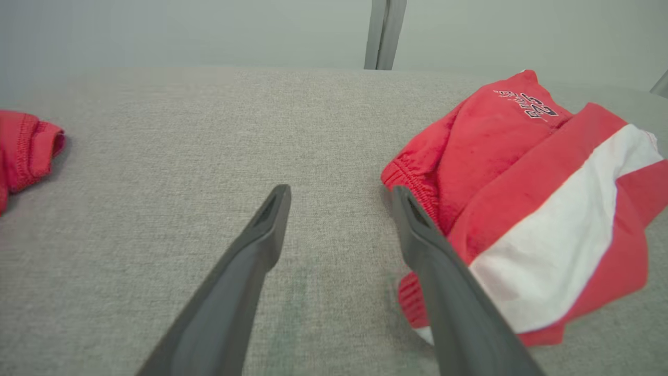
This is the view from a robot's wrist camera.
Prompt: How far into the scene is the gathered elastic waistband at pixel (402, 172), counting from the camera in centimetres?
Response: about 16.2 centimetres

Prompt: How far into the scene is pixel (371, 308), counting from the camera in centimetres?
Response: about 13.0 centimetres

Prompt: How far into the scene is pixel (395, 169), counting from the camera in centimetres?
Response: about 16.5 centimetres

